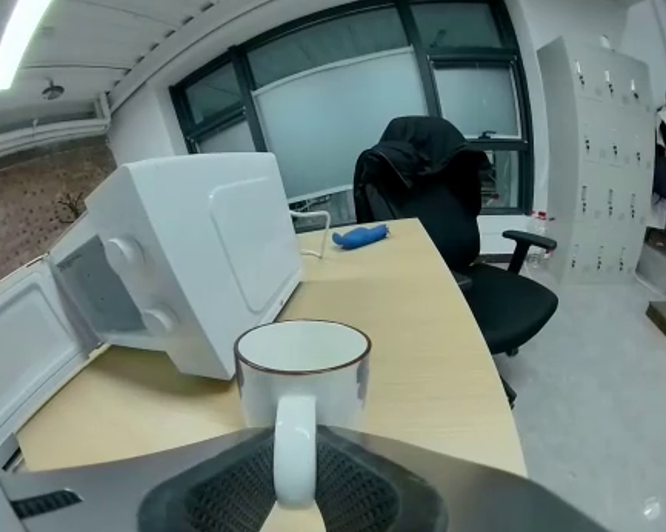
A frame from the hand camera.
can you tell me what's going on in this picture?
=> a gripper is at the handle of a white mug on a light wooden desk, with an open white microwave to the left and a black office chair behind.
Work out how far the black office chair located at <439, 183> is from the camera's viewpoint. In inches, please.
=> 36.4 inches.
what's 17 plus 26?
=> 43
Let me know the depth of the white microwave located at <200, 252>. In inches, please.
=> Roughly 7.7 inches from the viewpoint.
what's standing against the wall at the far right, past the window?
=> a set of grey lockers
